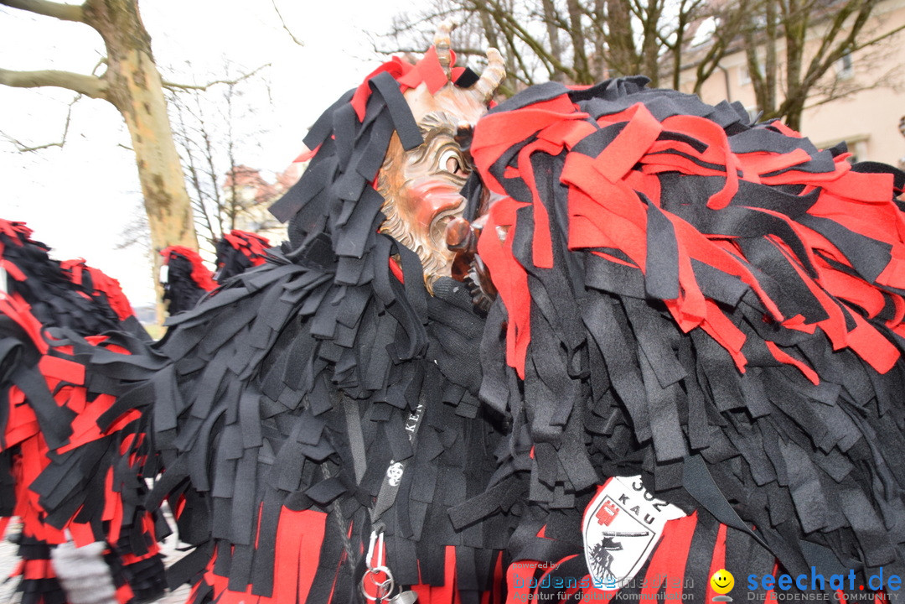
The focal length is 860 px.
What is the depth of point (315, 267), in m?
1.134
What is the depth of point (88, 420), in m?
1.128
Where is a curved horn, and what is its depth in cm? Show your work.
Location: (443, 47)
Opposite edges: (442, 22), (447, 79)
Span in pixels = sqrt((447 - 442)**2 + (79 - 22)**2) = 57 px
Physical span ~ 7.5 cm
Depth = focal length * physical span / span in pixels = 860 * 7.5 / 57 = 113.2 cm
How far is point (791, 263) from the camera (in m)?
0.784
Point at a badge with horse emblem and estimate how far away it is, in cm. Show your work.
Location: (623, 530)
Opposite edges: (600, 588), (640, 476)
Span in pixels = sqrt((640 - 600)**2 + (588 - 476)**2) = 119 px
Physical span ~ 12.0 cm
Depth = focal length * physical span / span in pixels = 860 * 12.0 / 119 = 86.7 cm
